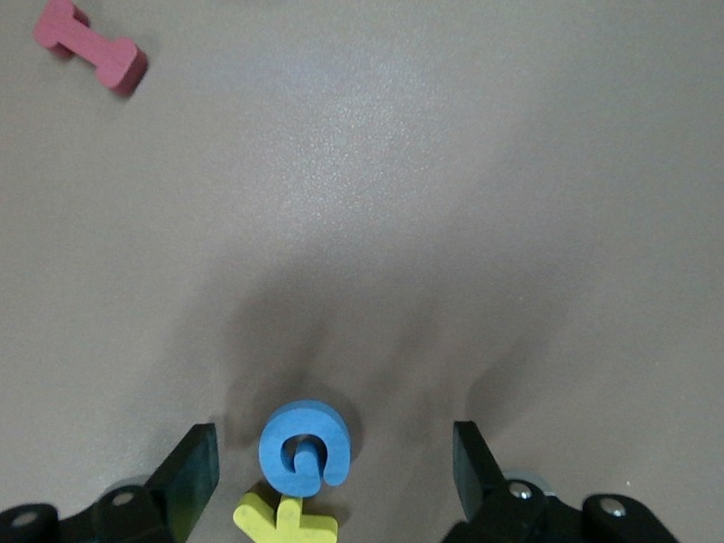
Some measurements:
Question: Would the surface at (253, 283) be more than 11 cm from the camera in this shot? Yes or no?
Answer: Yes

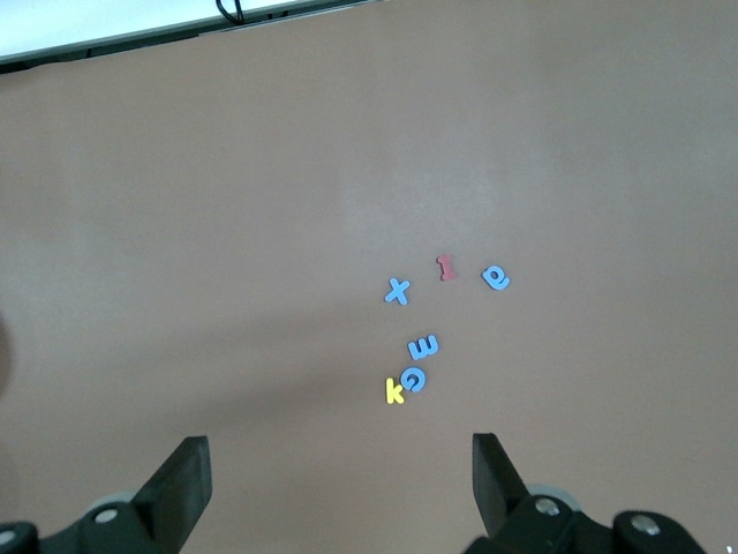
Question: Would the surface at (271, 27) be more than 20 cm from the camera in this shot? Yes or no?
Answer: Yes

